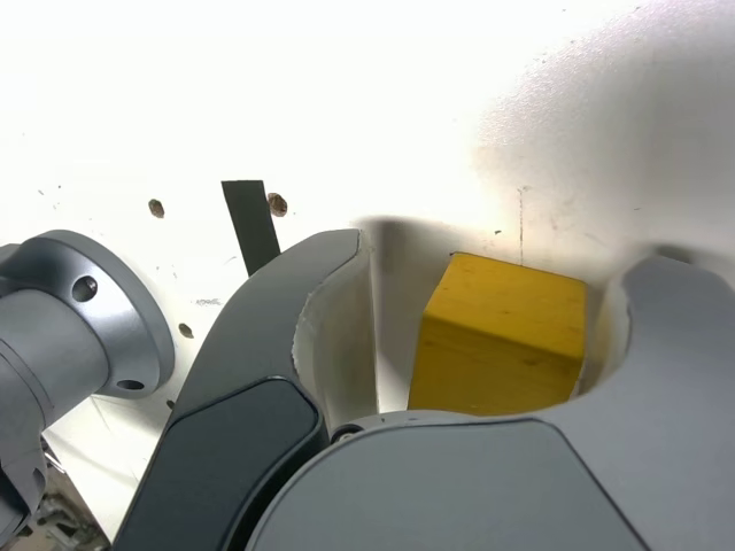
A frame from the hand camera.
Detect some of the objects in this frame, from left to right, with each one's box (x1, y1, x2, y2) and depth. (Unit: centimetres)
- black tape strip: [222, 180, 280, 276], 17.5 cm
- yellow wooden block: [409, 254, 586, 416], 11.2 cm

